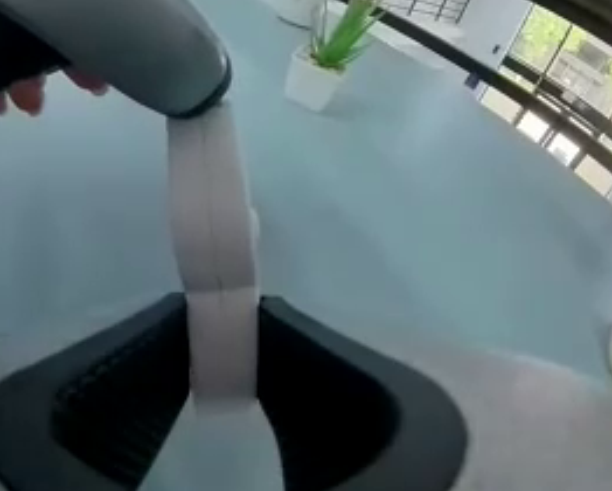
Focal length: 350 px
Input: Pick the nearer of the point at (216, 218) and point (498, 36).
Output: the point at (216, 218)
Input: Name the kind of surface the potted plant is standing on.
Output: A smooth, light blue-grey tabletop
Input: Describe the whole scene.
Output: Black gripper jaws close around a pale, narrow object, with a rounded grey item and a person's fingertips at the upper left. Behind them is a smooth, light blue-grey surface with a green plant in a white pot. Large windows are visible in the upper right.
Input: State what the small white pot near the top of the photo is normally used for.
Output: Holding a plant
